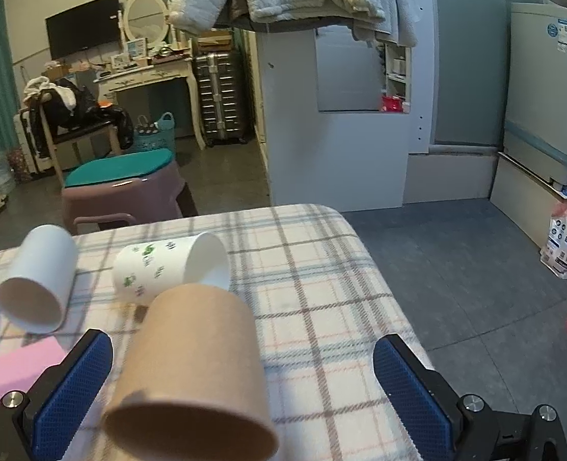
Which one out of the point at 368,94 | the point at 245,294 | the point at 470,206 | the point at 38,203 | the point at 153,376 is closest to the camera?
the point at 153,376

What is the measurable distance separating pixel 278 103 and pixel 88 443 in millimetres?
1126

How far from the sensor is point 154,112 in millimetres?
2251

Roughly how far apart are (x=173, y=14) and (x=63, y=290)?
79.0 centimetres

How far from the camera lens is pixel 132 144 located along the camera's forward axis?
1.624m

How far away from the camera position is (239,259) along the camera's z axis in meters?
0.310

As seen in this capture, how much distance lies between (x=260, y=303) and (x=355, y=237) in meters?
0.133

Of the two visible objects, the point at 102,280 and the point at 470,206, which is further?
the point at 470,206

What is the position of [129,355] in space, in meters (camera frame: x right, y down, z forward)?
(-0.077, 0.064, 0.137)

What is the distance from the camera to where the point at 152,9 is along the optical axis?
1896 millimetres

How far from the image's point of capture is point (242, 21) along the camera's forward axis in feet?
2.720

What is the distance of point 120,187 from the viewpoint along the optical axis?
2.104 ft

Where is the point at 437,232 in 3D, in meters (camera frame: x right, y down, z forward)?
(0.666, 0.003, 1.241)

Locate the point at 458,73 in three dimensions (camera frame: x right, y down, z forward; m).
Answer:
(0.815, -0.711, 1.138)

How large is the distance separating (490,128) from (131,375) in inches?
68.46

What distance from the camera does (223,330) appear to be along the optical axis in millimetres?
148

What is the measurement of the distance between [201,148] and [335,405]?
2.316 meters

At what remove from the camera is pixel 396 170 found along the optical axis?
1.308 m

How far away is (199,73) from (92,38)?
44.65 inches

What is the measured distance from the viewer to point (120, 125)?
5.003 ft

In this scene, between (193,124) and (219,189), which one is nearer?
(219,189)

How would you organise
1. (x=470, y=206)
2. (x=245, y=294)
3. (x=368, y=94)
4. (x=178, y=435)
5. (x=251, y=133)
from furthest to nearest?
(x=251, y=133)
(x=470, y=206)
(x=368, y=94)
(x=245, y=294)
(x=178, y=435)

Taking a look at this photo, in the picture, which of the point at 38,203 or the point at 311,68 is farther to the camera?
the point at 38,203
